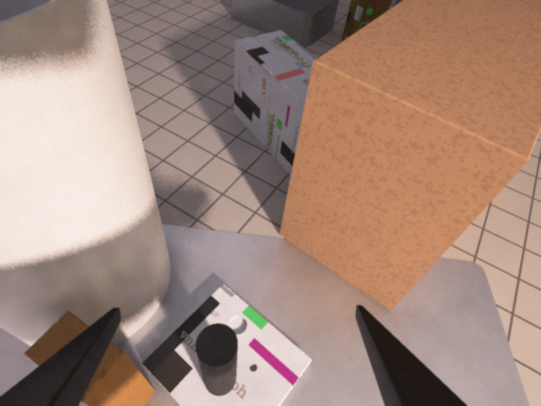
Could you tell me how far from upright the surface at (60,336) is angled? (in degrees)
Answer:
90
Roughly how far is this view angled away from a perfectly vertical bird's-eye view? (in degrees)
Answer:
39
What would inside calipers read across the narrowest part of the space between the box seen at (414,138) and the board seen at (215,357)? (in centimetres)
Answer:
6.6
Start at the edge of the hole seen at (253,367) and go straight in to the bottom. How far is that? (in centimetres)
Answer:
0.5
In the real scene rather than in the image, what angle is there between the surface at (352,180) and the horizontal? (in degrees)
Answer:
90
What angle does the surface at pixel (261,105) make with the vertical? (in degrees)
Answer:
0
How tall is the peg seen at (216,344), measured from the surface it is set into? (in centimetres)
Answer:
6.5
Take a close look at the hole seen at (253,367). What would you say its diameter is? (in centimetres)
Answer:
0.5
